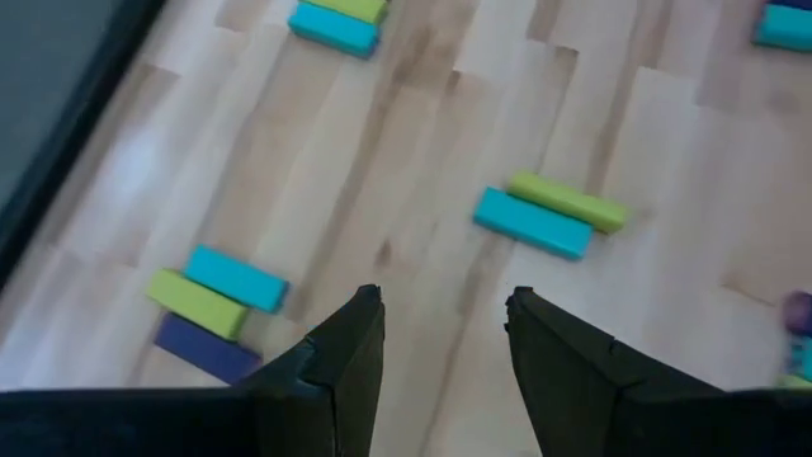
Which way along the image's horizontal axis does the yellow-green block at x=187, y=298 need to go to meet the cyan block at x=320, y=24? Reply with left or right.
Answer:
right
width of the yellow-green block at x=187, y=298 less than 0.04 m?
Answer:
yes
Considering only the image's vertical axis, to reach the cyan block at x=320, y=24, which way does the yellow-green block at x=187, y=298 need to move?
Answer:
up
